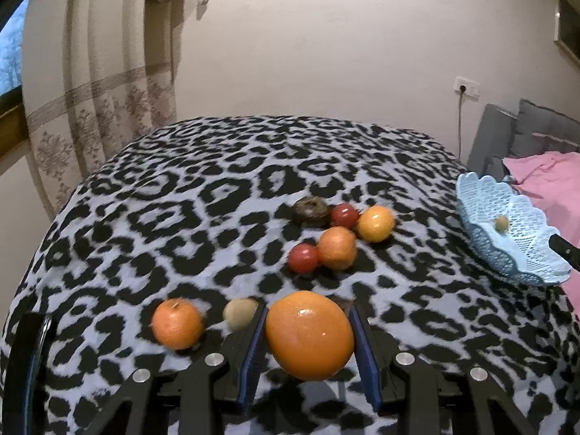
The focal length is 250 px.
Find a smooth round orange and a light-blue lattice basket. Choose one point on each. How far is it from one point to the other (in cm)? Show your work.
Smooth round orange: at (308, 332), depth ≈ 9.2 cm
Light-blue lattice basket: at (522, 254), depth ≈ 28.3 cm
Difference across the image ≈ 32.6 cm
Depth difference = 28.3 − 9.2 = 19.1 cm
Distance = √(difference across the image² + depth difference²) = √(32.6² + 19.1²) = 37.8 cm
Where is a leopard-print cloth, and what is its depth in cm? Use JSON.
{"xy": [185, 214], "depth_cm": 26.9}
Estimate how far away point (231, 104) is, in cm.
106.3
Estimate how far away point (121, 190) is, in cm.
28.2
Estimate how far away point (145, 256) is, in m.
0.22
